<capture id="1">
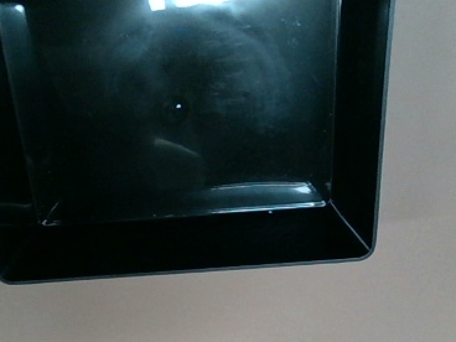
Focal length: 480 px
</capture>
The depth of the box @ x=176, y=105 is 0.462 metres.
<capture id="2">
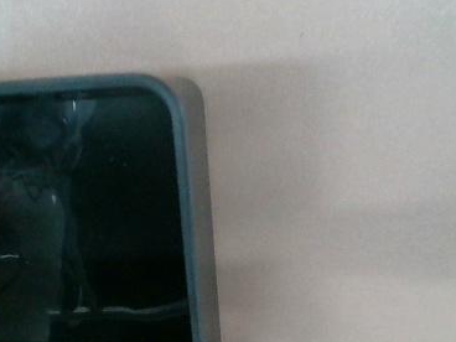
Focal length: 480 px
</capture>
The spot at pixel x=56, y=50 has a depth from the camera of 0.246 metres.
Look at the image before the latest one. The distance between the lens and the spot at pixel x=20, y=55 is 0.440 metres.
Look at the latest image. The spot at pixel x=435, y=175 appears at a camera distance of 0.247 metres.
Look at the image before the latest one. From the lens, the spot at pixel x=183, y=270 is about 0.401 metres away.
